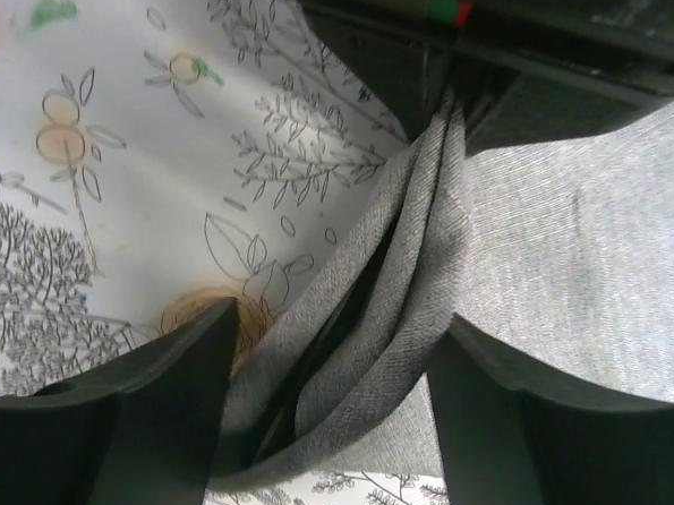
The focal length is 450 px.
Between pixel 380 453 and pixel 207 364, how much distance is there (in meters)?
0.098

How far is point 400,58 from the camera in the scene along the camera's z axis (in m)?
0.077

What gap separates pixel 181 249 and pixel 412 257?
75mm

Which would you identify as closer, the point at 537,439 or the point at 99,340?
the point at 537,439

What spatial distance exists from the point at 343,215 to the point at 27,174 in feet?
0.318

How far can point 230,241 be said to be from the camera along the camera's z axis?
0.148 metres

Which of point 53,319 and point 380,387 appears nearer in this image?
point 380,387

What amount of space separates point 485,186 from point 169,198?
0.364 feet

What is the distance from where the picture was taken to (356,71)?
9.3 cm

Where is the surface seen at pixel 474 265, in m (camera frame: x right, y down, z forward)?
(0.053, 0.005, 0.174)

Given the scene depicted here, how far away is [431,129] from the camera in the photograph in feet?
0.375

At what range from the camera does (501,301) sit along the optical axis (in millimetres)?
182

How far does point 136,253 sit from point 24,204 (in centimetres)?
3.4

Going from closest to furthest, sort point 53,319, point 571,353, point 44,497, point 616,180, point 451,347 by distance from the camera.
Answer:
point 44,497
point 451,347
point 53,319
point 616,180
point 571,353

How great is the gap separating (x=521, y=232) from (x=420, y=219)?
75mm

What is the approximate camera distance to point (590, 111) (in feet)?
0.231

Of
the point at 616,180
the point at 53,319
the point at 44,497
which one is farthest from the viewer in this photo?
the point at 616,180

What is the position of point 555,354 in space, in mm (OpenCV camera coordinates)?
(97, 46, 197)

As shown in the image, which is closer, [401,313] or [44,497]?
[44,497]

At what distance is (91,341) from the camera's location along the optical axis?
0.145 metres

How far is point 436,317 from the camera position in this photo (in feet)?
0.388

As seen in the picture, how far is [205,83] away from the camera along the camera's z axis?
0.433 ft

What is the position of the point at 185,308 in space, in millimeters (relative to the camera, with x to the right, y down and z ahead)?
(-51, 19, 150)
